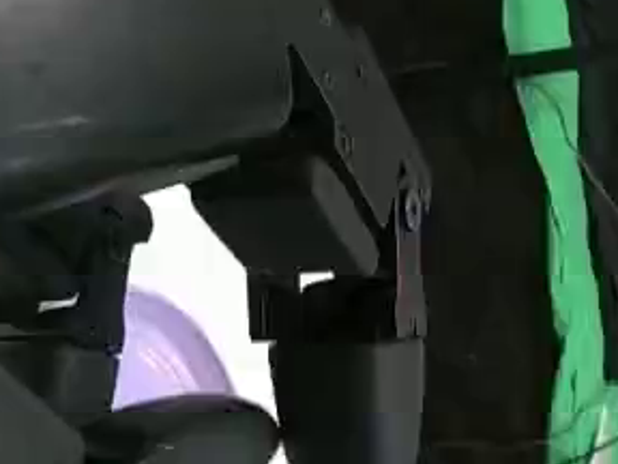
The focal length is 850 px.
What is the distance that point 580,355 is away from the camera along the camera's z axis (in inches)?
41.80

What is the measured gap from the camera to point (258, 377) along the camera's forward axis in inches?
20.37

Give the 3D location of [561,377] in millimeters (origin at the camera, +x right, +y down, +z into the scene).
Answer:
(287, 166, 952)

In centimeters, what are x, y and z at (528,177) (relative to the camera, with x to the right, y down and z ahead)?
(23.3, -5.6, 91.4)

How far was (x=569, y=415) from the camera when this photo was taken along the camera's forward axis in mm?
985

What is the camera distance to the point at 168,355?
0.417m

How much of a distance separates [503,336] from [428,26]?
1.173ft

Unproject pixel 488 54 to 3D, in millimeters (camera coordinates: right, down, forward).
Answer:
(160, -157, 786)

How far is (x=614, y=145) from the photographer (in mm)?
1393

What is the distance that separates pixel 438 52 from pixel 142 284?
0.469 meters

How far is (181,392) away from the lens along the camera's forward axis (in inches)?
16.69

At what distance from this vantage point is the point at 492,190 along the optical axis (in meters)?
0.926

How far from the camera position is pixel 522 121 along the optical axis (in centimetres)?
90.0

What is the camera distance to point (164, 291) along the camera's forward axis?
44.2 cm
